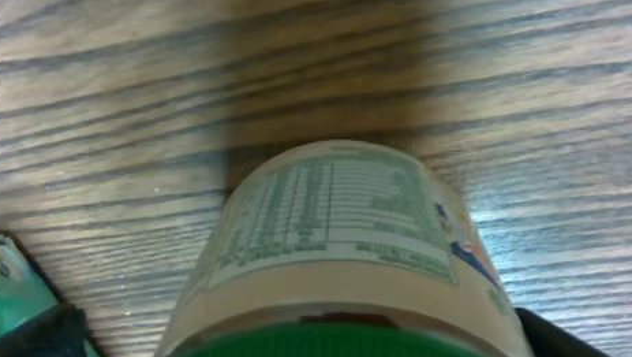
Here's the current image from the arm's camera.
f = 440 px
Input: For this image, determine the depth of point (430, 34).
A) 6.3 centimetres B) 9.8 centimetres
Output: B
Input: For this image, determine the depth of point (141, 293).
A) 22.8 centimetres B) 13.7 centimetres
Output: B
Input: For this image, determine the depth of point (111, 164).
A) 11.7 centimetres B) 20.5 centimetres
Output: A
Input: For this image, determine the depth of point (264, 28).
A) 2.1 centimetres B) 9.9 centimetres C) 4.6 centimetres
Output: B
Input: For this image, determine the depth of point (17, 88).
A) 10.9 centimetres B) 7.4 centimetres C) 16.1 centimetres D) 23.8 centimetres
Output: A
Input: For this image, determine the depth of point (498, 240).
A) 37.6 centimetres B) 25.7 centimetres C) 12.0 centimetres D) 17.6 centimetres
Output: C
